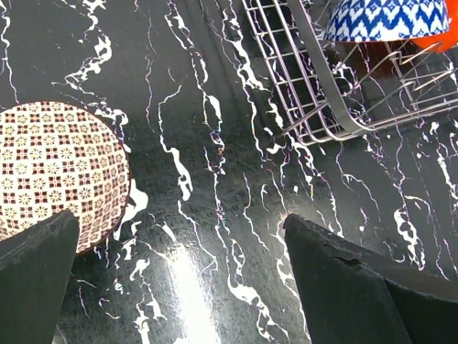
The blue-and-white zigzag-patterned ceramic bowl near 392,7 left or right of gripper?
Answer:
Right
Say left or right: where is the gripper relative to the rack near 364,85 in the picture?
Answer:
Left
If the robot picked up the blue-and-white zigzag-patterned ceramic bowl near 392,7 and carried it over to the rack near 364,85, would it move up or down in the image?
Answer:
Down
